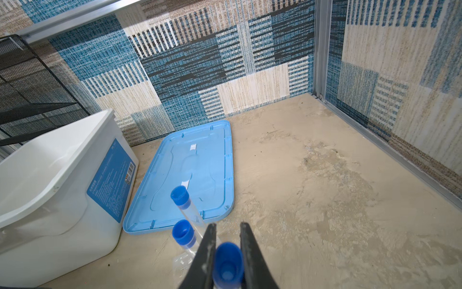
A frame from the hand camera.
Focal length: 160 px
The blue cap at (183, 231) is the goal: which vertical direction on screen gets the blue lid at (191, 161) there? -> down
If the robot picked up the blue lid and set it down at the blue cap at (183, 231), would the object move farther from the camera or closer to the camera? -> closer
Is the blue cap at (183, 231) too wide to go between the gripper's fingers at their full opening of 3 cm? -> No
